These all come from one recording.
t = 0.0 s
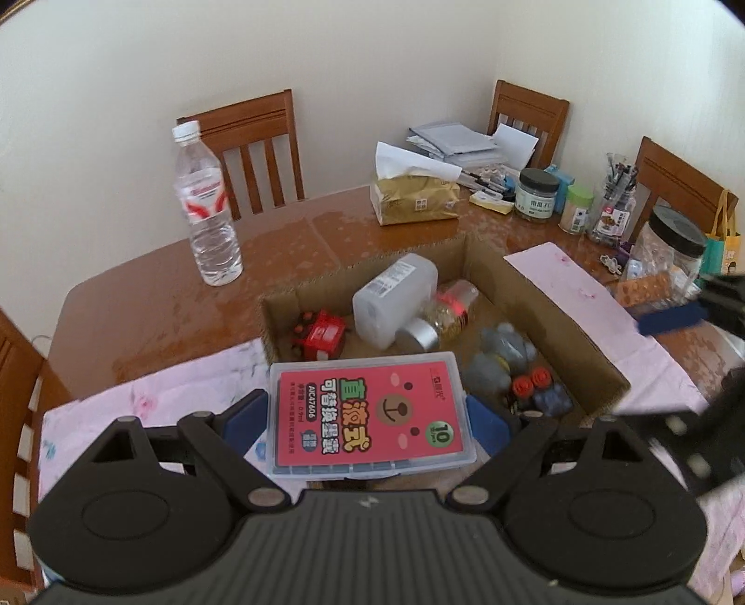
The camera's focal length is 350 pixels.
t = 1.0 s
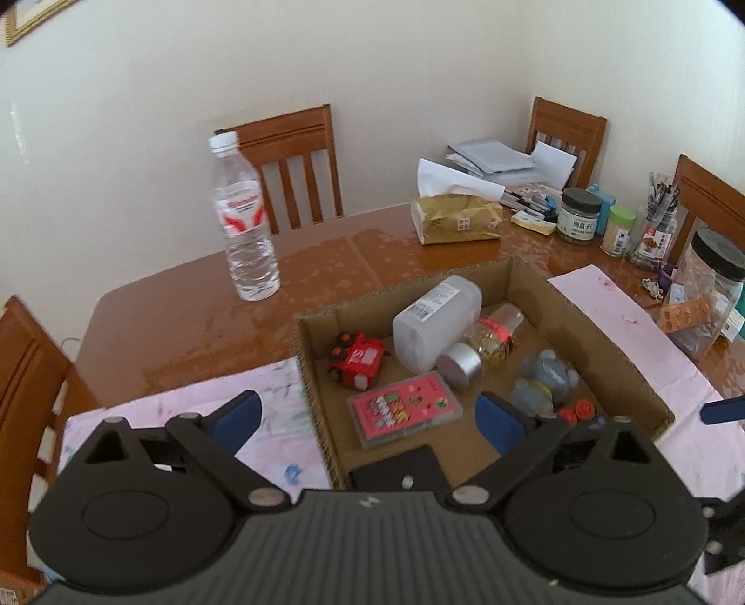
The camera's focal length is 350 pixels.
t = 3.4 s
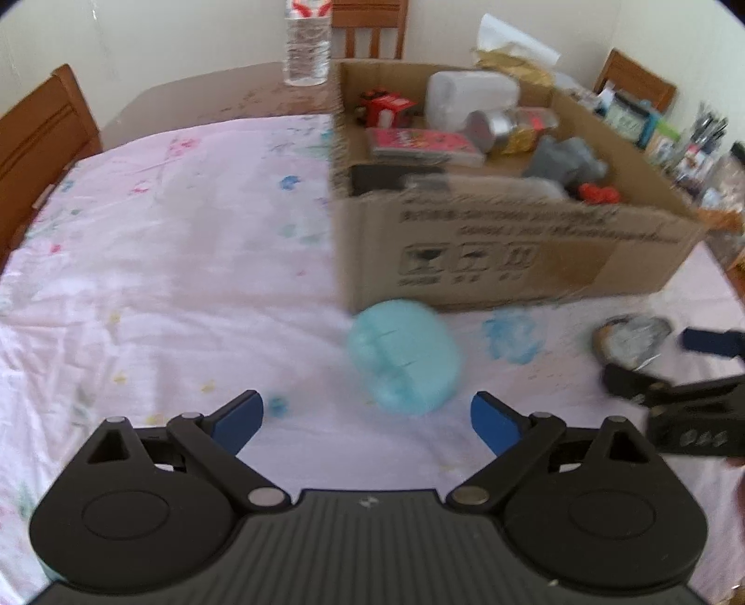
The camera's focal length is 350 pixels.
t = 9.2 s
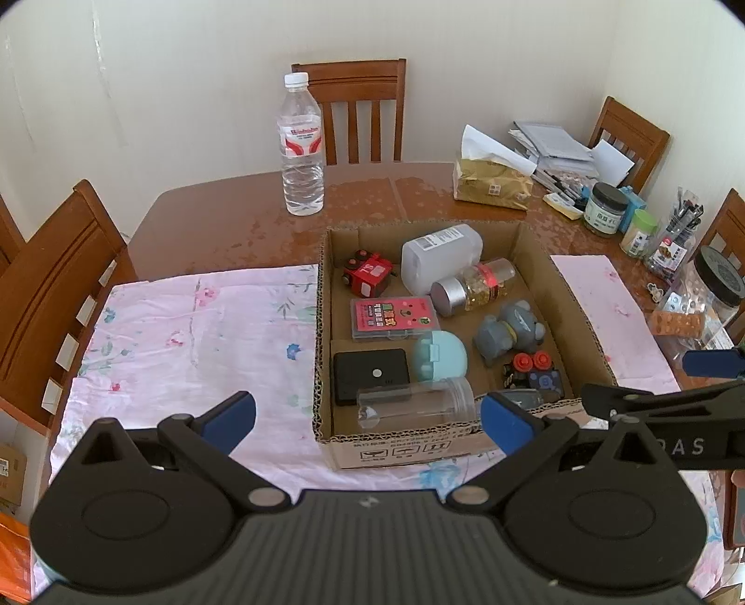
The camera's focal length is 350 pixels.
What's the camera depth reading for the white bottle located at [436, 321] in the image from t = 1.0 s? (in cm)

29.2 cm.

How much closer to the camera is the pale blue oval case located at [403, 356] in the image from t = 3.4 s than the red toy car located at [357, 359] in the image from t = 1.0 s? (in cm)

15.4 cm.

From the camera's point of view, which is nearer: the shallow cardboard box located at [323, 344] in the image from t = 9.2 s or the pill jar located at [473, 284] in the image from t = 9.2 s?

The shallow cardboard box.

